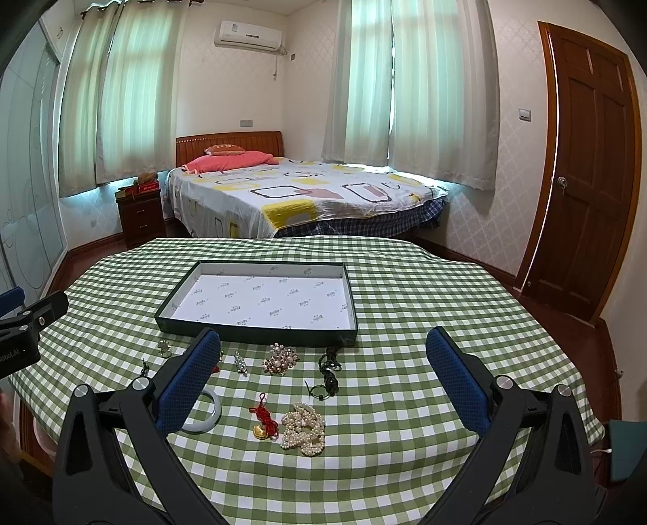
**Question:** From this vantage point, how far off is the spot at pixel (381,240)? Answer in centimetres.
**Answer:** 78.9

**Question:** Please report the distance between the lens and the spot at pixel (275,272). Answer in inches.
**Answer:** 21.1

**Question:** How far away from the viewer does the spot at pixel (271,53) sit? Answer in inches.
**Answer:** 92.3

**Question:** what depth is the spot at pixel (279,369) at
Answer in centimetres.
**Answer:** 31.3

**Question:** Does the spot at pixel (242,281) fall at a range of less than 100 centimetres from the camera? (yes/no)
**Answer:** Yes

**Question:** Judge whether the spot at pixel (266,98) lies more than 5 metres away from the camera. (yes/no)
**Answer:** No

